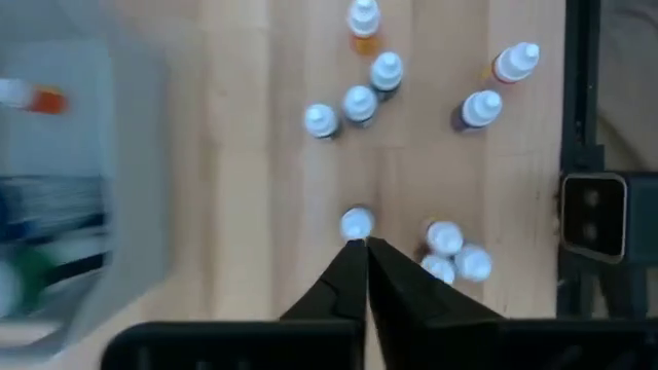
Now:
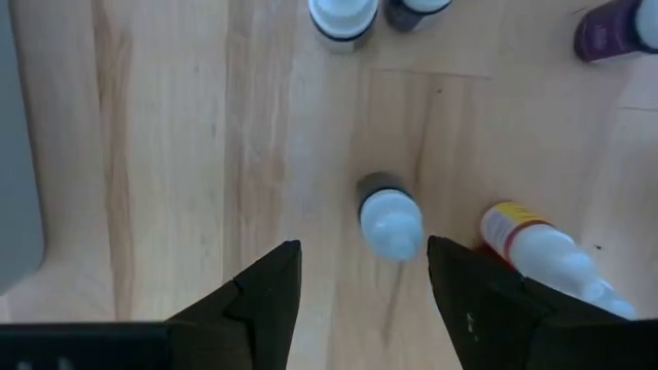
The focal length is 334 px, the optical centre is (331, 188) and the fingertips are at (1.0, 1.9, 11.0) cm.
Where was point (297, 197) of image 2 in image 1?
[311, 221]
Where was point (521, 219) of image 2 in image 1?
[433, 219]
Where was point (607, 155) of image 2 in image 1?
[485, 182]
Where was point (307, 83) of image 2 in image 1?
[310, 159]
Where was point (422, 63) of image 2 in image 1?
[370, 142]
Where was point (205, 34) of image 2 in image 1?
[258, 141]
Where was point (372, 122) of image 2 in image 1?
[348, 176]
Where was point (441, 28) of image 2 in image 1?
[378, 124]
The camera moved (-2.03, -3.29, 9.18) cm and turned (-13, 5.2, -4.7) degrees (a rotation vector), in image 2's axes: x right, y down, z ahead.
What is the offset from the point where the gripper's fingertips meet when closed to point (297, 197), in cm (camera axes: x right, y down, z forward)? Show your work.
Match in image 1: (311, 221)
Lens distortion: small
With the camera's turn undone = (311, 221) rotated by (13, -5.2, 4.7) degrees = (281, 142)
Shift in y = 142 - 197 = -55 px
Pixels from centre = 142 - 188 = -46 px
Depth = (focal length · move down - pixels from centre · move ahead) / shift = (334 · (-3.29) - (-46) · 9.18) / (-55) = (-1098.86 - (-422.28)) / (-55) = -676.58 / (-55) = 12.3 cm
Right of the camera = (x - centre x) · depth / focal length = (297 - 331) · 12.3 / 334 = -1.3 cm
Down from the camera = (y - centre y) · depth / focal length = (197 - 188) · 12.3 / 334 = 0.3 cm
From the fingertips = (right, down, depth) - fingertips = (-1.3, 0.3, 12.3) - (1.0, 1.9, 11.0) = (-2.3, -1.6, 1.3) cm
Between the fingers? no
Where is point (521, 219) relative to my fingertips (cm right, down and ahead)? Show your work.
Match in image 1: (433, 219)
Lens distortion: small
With the camera's turn undone = (433, 219) rotated by (13, -5.2, 4.7) degrees = (401, 150)
Shift in x = 401 - 521 = -120 px
Pixels from centre = 401 - 331 = 70 px
Depth = (focal length · move right - pixels from centre · move ahead) / shift = (334 · (-2.03) - 70 · 9.18) / (-120) = (-678.02 - 642.6) / (-120) = -1320.62 / (-120) = 11.0 cm
Right of the camera = (x - centre x) · depth / focal length = (521 - 331) · 11.0 / 334 = 6.3 cm
Down from the camera = (y - centre y) · depth / focal length = (219 - 188) · 11.0 / 334 = 1.0 cm
From the fingertips = (right, down, depth) - fingertips = (6.3, 1.0, 11.0) - (1.0, 1.9, 11.0) = (5.3, -0.9, 0.0) cm
Between the fingers? no
